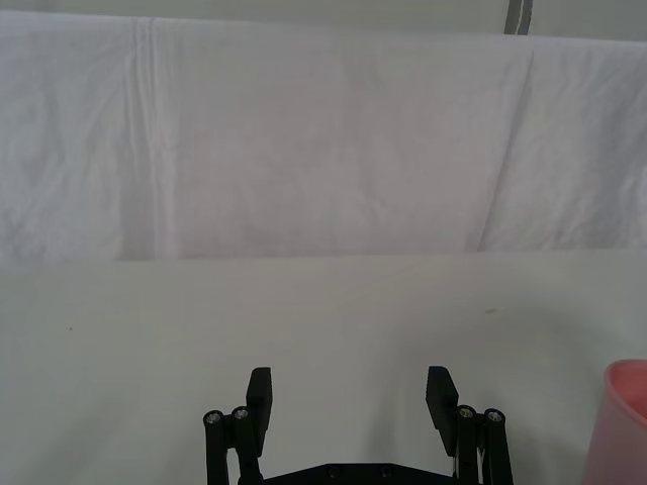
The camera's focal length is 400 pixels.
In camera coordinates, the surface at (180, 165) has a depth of 54 cm.
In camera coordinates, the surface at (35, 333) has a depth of 41 cm.
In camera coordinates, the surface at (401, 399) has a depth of 34 cm.
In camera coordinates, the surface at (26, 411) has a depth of 32 cm.
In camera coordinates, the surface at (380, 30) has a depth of 50 cm.
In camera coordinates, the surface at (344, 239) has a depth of 62 cm.
